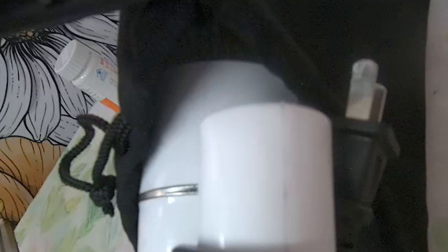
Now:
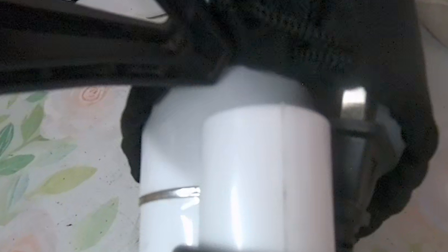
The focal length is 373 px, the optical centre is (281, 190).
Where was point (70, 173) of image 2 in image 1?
hidden
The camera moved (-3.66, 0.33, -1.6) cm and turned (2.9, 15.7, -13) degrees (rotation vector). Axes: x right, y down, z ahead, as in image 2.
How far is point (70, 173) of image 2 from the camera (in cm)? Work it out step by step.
In image 1: hidden, so can't triangulate
Depth ≈ 32.4 cm
